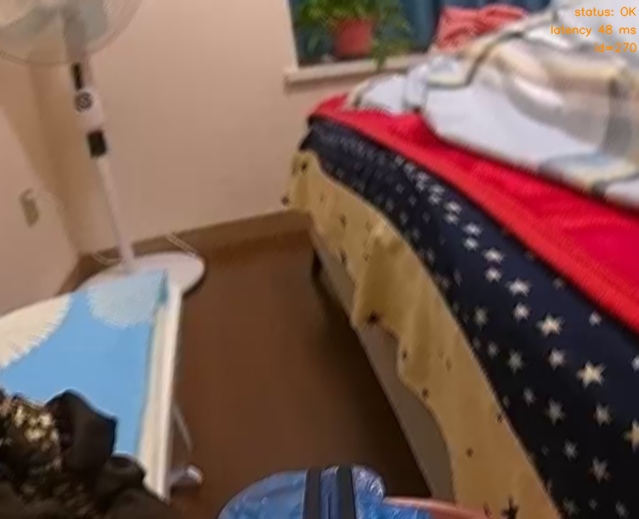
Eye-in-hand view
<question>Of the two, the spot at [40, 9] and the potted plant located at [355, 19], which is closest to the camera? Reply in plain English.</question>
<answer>The closer one is the spot at [40, 9].</answer>
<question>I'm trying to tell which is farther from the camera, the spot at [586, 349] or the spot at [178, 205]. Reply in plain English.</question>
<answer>the spot at [178, 205]</answer>
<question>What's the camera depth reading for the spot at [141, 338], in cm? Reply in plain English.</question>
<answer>Close to 52 cm.</answer>
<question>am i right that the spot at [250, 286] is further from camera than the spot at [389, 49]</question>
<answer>no</answer>
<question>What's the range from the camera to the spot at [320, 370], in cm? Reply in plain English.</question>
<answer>108 cm.</answer>
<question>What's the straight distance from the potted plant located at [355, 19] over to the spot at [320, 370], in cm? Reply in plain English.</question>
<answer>Straight line: 124 cm.</answer>
